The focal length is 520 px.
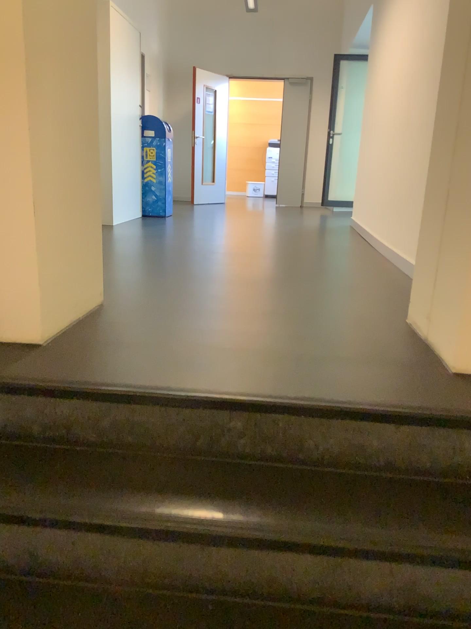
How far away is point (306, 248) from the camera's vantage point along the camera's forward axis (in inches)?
150

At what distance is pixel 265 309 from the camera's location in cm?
211

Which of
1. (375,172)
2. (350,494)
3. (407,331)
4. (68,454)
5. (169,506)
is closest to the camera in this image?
(169,506)

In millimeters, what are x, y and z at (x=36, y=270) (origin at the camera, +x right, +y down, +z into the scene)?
(-597, -113, 1576)

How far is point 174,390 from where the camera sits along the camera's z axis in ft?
4.33

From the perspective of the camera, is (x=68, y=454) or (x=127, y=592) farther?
(x=68, y=454)

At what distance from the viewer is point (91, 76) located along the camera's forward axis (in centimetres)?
186

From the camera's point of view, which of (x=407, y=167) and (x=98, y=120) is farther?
(x=407, y=167)

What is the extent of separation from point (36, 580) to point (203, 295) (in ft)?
4.57

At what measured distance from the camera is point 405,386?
1.42 meters

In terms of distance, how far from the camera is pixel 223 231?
4.61 meters

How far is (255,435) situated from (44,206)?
0.92 m

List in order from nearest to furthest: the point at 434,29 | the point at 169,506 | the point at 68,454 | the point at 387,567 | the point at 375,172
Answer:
the point at 387,567 < the point at 169,506 < the point at 68,454 < the point at 434,29 < the point at 375,172

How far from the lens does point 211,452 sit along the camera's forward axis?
52.0 inches

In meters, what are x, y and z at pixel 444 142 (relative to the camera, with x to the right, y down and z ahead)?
(0.70, -0.55, 1.75)

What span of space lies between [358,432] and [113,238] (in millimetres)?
2976

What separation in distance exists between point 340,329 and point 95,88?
1.27 metres

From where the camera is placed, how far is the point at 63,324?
1.77 metres

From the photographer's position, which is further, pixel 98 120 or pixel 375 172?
pixel 375 172

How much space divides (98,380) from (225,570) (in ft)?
1.81

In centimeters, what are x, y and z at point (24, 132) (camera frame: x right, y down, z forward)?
(-59, -49, 147)

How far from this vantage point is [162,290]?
7.81 ft

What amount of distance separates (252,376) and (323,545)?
49 cm
